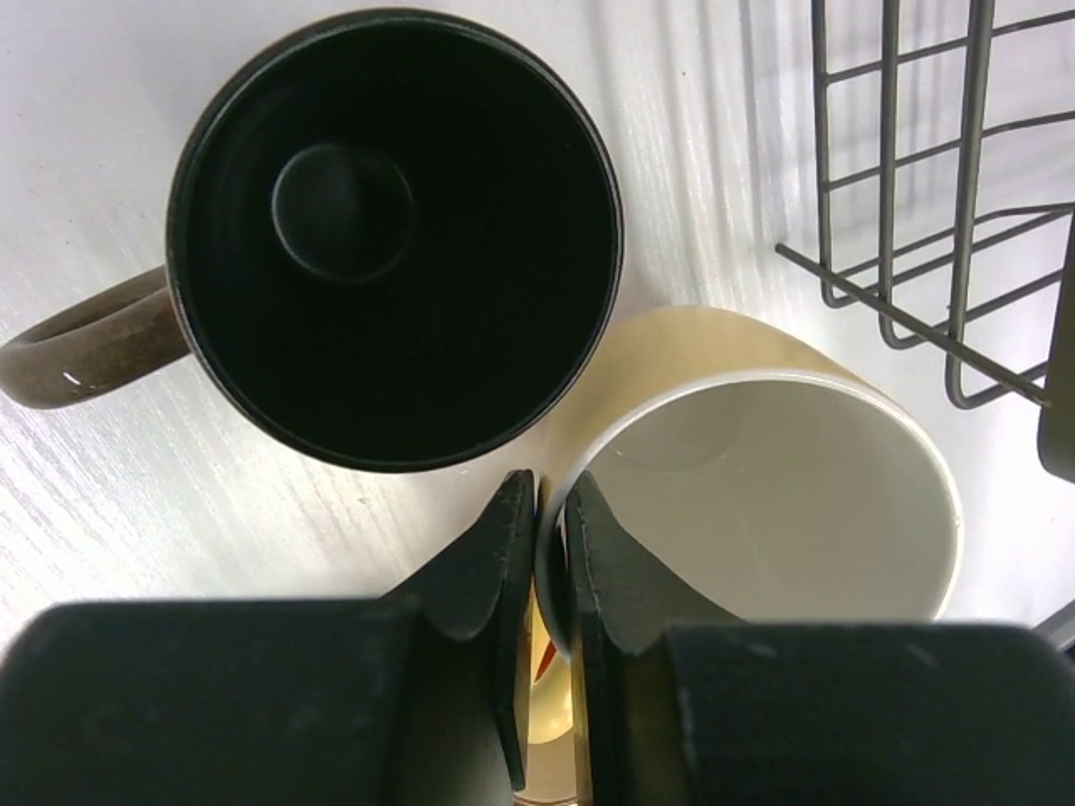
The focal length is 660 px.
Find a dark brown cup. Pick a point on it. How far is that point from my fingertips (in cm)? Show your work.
Where the fingertips would meet: pixel (550, 488), depth ≈ 14.9 cm
Dark brown cup: pixel (395, 235), depth ≈ 17.0 cm
Forward = object depth - fingertip depth = 17.0 - 14.9 = 2.1 cm
Right of the fingertips ≈ -4.0 cm
Down from the fingertips ≈ -6.3 cm
Straight-line distance = √(forward² + right² + down²) = √(2.1² + (-4.0)² + (-6.3)²) = 7.8 cm
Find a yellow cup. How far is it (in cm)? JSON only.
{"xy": [790, 487], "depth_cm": 16.9}
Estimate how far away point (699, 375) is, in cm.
11.5
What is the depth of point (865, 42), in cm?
20.8
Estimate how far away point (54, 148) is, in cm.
13.9
